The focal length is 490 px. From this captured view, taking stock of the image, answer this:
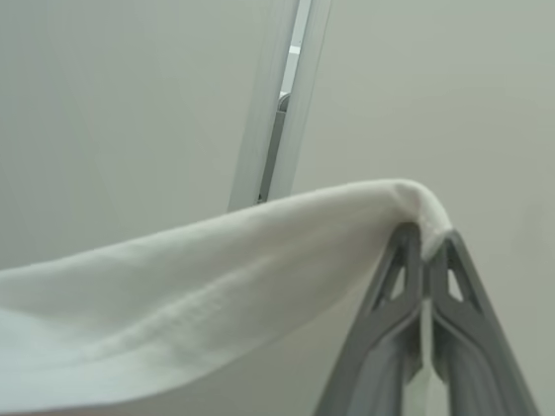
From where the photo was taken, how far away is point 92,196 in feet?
2.744

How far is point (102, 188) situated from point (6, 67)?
256mm

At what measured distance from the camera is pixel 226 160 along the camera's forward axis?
30.98 inches

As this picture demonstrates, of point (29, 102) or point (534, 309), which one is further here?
point (29, 102)

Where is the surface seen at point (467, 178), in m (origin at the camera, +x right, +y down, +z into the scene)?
(0.274, -0.044, 0.677)

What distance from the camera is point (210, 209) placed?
2.576 ft

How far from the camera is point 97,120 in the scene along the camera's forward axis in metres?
0.843

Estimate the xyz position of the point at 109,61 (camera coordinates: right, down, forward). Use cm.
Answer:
(-25.5, -23.0, 84.4)

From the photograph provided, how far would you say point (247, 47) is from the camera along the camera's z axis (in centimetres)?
78.8

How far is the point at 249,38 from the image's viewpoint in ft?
2.585

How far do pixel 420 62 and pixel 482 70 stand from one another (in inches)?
3.68

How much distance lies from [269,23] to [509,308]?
0.568 meters

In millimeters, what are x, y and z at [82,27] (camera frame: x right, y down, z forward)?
(-300, -287, 859)

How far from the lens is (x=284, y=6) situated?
766 millimetres

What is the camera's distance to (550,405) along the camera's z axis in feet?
2.065

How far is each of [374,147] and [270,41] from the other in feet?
0.767

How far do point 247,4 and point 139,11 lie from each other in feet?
0.564

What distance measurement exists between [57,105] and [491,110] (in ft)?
2.199

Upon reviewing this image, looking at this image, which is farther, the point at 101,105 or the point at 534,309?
the point at 101,105

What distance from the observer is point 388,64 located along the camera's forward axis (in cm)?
71.7
